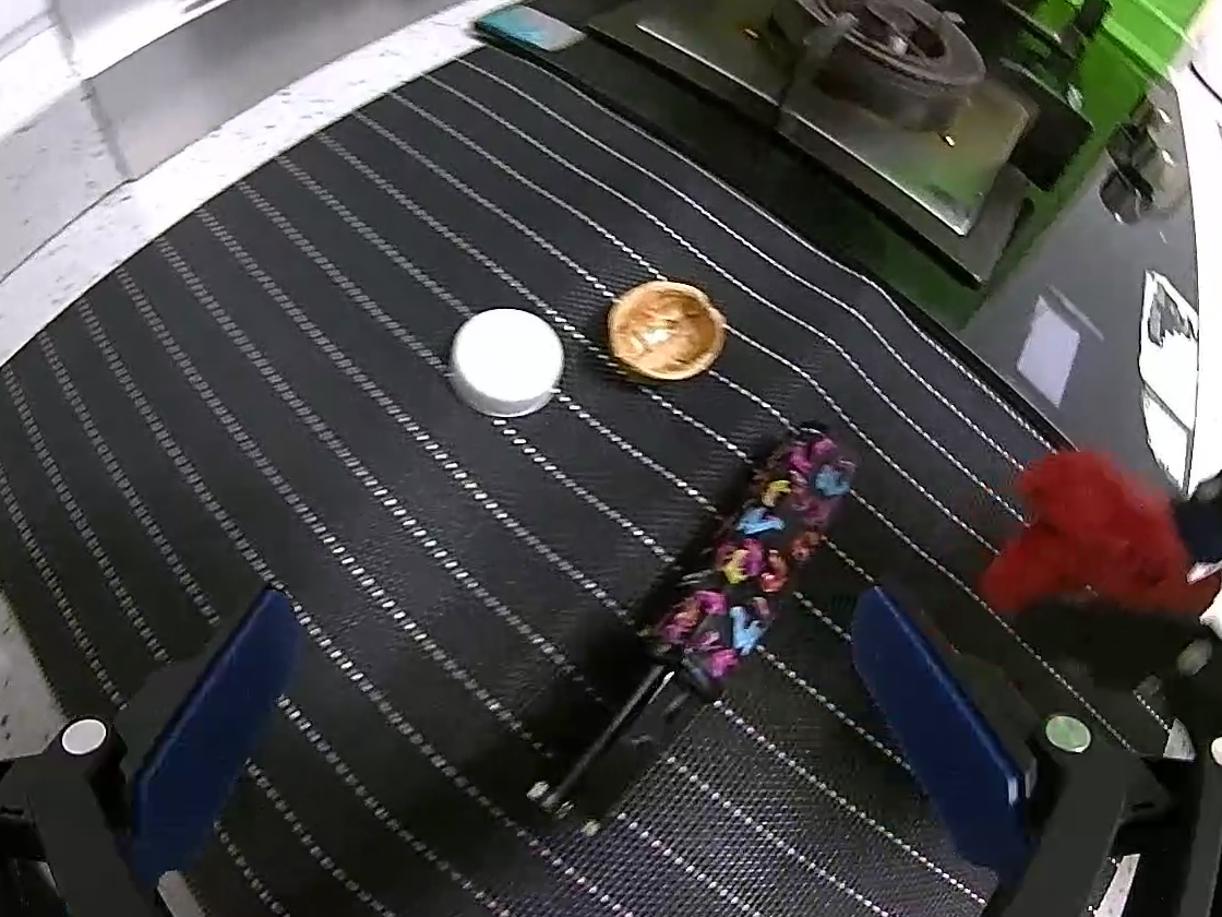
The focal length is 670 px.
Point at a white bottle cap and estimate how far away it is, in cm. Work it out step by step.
Position in the image: (505, 358)
Edge pixels: (451, 362), (562, 362)
Apparent size = 562 - 451 = 111 px
Real size ~ 3.3 cm
Distance = focal length * real size / apparent size = 670 * 3.3 / 111 = 19.9 cm
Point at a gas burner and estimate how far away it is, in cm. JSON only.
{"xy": [906, 62], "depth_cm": 26.6}
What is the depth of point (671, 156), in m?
0.27
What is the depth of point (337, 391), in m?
0.20
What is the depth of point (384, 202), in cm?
23.9
